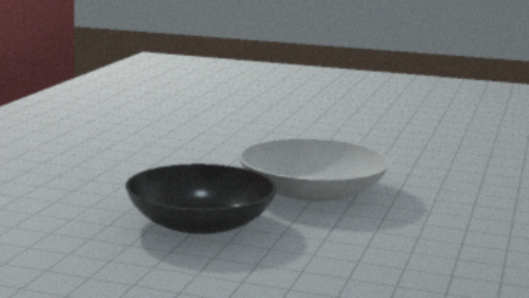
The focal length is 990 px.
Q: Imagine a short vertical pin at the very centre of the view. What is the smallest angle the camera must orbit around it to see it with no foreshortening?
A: Around 15 deg.
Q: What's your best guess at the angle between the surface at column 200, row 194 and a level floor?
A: Around 36 deg.
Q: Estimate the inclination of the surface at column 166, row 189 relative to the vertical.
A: Around 44 deg.
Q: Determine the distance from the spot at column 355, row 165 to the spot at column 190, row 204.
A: Around 0.183 meters.
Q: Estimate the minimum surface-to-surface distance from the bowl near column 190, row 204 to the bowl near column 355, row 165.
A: Around 0.006 meters.
